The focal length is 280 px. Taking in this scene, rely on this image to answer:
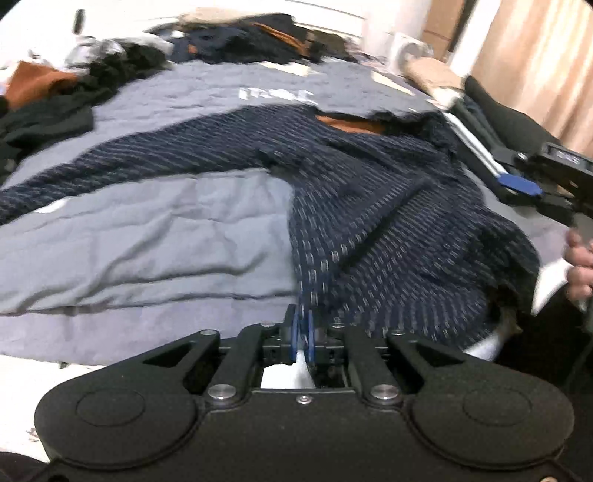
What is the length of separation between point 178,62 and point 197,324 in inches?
36.90

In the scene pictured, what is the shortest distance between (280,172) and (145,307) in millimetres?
249

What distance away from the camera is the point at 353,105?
2.235 ft

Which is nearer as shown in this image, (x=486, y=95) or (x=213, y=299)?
(x=213, y=299)

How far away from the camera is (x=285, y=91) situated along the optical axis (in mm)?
645

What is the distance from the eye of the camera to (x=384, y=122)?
53.4cm

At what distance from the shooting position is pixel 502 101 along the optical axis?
1.198 m

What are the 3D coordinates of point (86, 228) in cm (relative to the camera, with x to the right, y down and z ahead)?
(-24.4, -1.8, 24.0)

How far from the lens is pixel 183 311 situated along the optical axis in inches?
9.17

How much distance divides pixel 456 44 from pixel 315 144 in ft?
6.669

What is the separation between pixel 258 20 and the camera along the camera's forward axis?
0.863 m

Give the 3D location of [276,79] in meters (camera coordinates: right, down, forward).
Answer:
(-0.082, -0.495, 0.723)

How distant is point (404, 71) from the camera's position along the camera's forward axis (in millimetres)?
1597

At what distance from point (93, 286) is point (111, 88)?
1.805ft

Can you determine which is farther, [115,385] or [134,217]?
[134,217]

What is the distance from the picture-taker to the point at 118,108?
43.9 centimetres

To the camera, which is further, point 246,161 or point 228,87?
point 228,87
